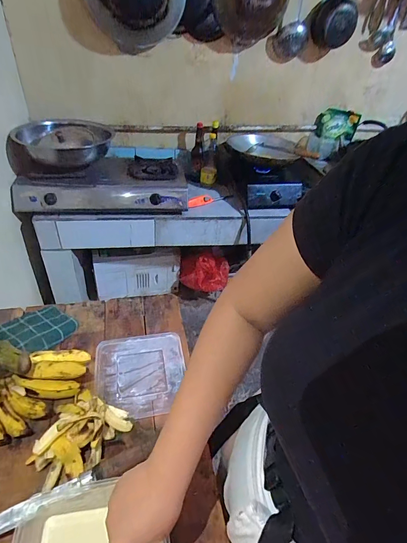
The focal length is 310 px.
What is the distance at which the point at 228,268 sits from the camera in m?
1.72

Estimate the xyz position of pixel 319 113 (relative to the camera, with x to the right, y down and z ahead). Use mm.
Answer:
(625, -853, 1689)

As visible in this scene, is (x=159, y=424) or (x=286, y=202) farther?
(x=286, y=202)

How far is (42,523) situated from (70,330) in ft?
1.09

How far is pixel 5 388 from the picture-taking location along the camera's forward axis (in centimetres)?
51.5

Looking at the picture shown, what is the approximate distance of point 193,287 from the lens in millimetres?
1752

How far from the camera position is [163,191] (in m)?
1.36

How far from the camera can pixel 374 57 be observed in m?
1.54

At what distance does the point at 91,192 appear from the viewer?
1.28m

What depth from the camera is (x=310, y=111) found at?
1.68 m

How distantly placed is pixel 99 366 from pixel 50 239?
0.90 meters

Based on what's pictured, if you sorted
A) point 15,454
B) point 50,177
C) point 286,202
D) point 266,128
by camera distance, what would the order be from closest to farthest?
point 15,454
point 50,177
point 286,202
point 266,128

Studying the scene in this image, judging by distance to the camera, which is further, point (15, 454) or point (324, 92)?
point (324, 92)

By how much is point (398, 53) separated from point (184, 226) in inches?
53.67

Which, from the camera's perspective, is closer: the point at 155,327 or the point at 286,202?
the point at 155,327

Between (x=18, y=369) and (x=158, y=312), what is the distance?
0.31 m

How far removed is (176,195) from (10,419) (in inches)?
41.91

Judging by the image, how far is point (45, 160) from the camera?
3.952 feet

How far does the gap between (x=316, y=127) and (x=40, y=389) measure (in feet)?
5.85

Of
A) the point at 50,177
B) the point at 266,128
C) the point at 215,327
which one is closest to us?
the point at 215,327

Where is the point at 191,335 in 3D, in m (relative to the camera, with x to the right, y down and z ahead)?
(-0.065, 0.337, 1.658)

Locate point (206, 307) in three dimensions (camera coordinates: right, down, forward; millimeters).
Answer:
(19, 206, 1795)

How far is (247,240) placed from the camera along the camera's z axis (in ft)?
5.00
